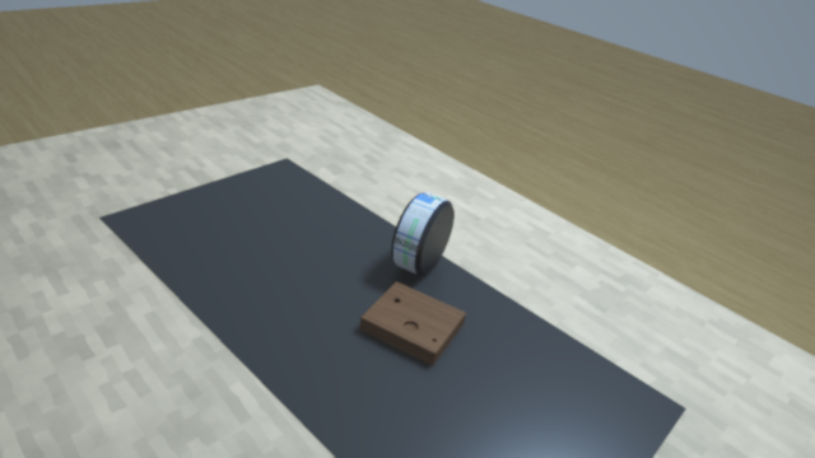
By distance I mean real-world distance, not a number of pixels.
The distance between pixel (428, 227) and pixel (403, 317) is 9 centimetres.
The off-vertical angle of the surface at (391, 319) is 90 deg.
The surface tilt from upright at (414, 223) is 45 deg.
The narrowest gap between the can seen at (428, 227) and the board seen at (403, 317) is 2 centimetres.
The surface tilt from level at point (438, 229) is 90 deg.
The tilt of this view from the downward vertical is 56 deg.
